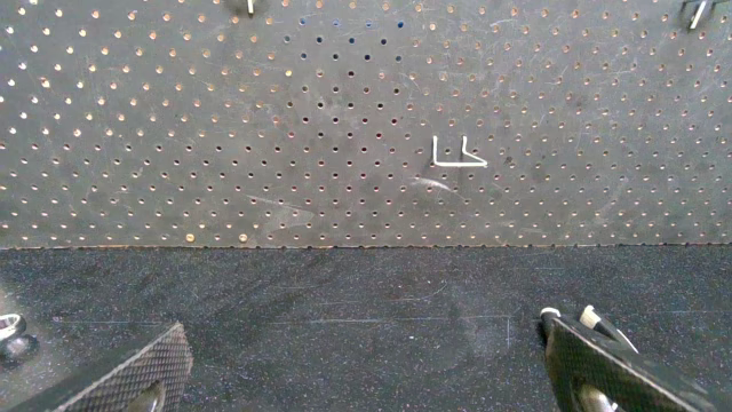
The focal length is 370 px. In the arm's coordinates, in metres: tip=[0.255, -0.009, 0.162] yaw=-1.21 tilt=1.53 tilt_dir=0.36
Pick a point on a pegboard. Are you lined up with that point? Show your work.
Pegboard: pixel (214, 126)
Where the gripper would land if it went straight down: below the picture
Error right in the picture ≈ -0.140 m
Error up in the picture ≈ 0.243 m
Picture right, in the arm's axes = (cos(yaw), sin(yaw)) = (cos(-1.21), sin(-1.21)) = (0.353, -0.936)
Picture up, in the arm's axes = (-sin(yaw), cos(yaw)) = (0.936, 0.353)
Move = error right * picture right + error up * picture up = -0.140 * (0.353, -0.936) + 0.243 * (0.936, 0.353) = (0.178, 0.217) m
Target = tip + move = (0.255, -0.009) + (0.178, 0.217) = (0.433, 0.208) m
Distance to move = sqrt(0.178^2 + 0.217^2) = 0.281 m
Lined up (within 0.02 m)? 0.281 >= 0.02, so no
